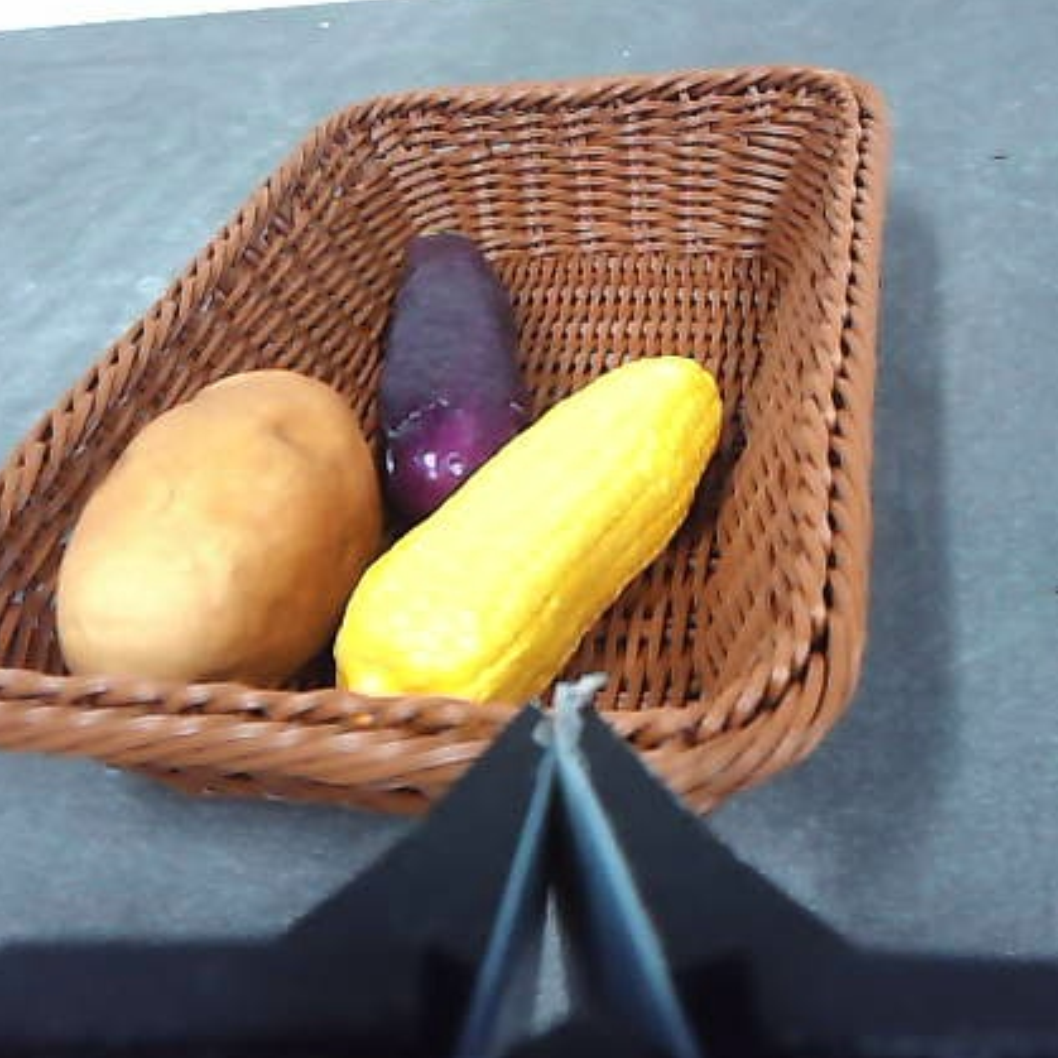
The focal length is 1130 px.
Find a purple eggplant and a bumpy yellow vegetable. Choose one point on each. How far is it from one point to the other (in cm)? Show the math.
Purple eggplant: pixel (453, 377), depth ≈ 28.8 cm
Bumpy yellow vegetable: pixel (475, 609), depth ≈ 22.4 cm
Difference in the image plane ≈ 5.4 cm
Depth difference = 28.8 - 22.4 = 6.4 cm
Straight-line distance = sqrt(difference in the image plane^2 + depth difference^2) = sqrt(5.4^2 + 6.4^2) = 8.4 cm
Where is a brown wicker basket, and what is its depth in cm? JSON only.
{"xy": [683, 213], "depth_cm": 39.9}
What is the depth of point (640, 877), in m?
0.088
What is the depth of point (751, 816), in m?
0.241
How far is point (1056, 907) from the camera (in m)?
0.218
